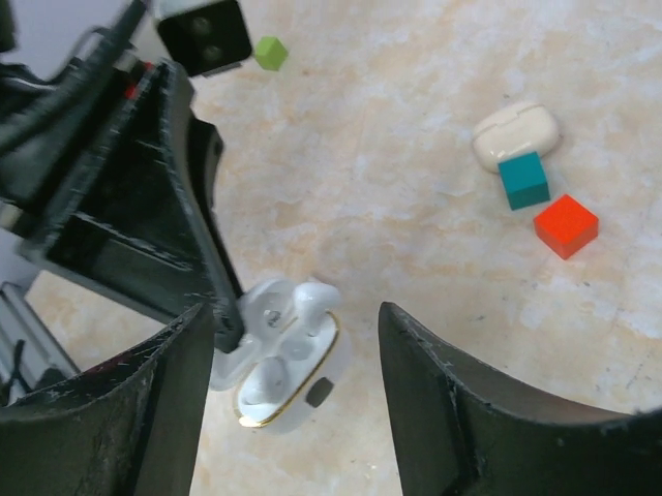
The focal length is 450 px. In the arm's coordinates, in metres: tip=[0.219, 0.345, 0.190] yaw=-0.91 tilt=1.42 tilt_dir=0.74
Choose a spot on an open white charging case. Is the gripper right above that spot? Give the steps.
Open white charging case: pixel (283, 380)
Going straight down, the gripper lands at: (333, 337)
Gap right in the image ≈ -0.018 m
Gap up in the image ≈ -0.015 m
Image right, in the arm's axes = (cos(yaw), sin(yaw)) = (cos(-0.91), sin(-0.91)) = (0.614, -0.790)
Image up, in the arm's axes = (-sin(yaw), cos(yaw)) = (0.790, 0.614)
Move = gap right × image right + gap up × image up = -0.018 × (0.614, -0.790) + (-0.015) × (0.790, 0.614) = (-0.023, 0.005) m
Target = tip + move = (0.219, 0.345) + (-0.023, 0.005) = (0.196, 0.350) m
Distance to move = √((-0.023)² + 0.005²) = 0.024 m
Lined up (within 0.02 m)? 0.024 ≥ 0.02, so no
